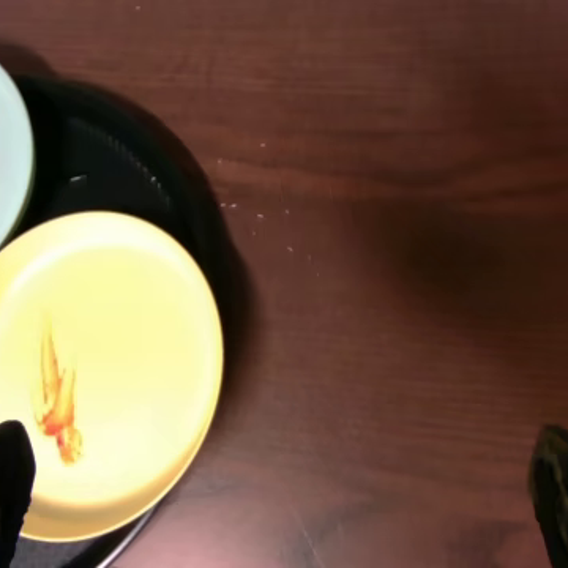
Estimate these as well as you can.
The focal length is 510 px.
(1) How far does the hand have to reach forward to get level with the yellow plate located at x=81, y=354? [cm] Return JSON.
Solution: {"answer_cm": 19.0}
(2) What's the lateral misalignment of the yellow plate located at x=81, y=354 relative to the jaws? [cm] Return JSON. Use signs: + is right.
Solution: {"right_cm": -11.8}
